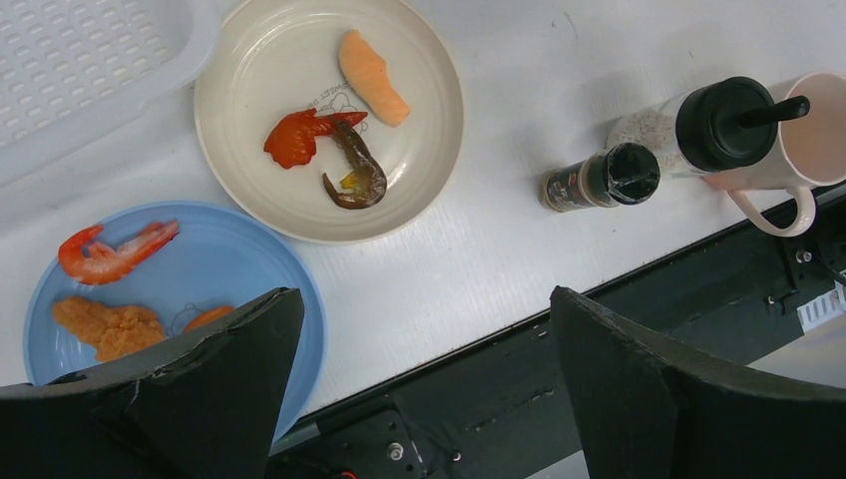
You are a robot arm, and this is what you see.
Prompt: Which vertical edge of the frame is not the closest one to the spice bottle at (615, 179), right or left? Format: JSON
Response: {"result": "left"}

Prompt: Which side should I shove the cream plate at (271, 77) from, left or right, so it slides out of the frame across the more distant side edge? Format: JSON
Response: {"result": "left"}

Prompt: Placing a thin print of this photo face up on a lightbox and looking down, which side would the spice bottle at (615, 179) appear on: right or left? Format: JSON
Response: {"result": "right"}

